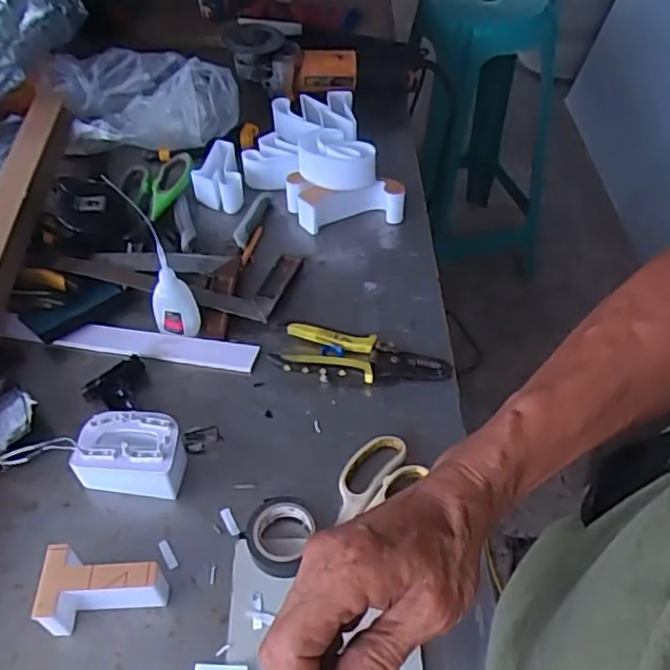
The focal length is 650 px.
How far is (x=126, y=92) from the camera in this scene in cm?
87.3

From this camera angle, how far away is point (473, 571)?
0.310 meters

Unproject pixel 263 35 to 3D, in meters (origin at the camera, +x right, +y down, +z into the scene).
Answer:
(-0.100, -0.420, 0.918)

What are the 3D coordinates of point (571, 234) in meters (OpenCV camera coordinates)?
(0.690, -0.293, 1.912)

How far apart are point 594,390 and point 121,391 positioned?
0.431 meters

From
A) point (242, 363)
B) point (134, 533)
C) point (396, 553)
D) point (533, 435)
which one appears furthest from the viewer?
point (242, 363)

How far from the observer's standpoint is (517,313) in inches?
67.93

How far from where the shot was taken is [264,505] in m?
0.522

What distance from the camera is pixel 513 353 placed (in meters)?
1.649

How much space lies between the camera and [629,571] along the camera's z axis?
287 mm

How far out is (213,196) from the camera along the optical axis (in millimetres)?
795

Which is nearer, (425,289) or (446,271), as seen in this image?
(425,289)

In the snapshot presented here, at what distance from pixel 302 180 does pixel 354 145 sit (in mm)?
74

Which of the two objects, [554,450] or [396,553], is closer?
[396,553]

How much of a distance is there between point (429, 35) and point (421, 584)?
1.254 meters

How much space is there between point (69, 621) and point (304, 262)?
1.406ft

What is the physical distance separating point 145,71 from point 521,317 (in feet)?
3.855

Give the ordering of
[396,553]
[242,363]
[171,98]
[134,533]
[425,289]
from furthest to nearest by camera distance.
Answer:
[171,98]
[425,289]
[242,363]
[134,533]
[396,553]

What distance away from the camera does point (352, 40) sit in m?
1.021

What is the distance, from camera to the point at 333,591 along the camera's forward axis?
28.1 centimetres

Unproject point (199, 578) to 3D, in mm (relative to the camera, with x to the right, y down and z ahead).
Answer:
(-106, 190, 506)

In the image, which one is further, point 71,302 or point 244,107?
point 244,107

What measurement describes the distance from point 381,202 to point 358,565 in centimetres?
56.9
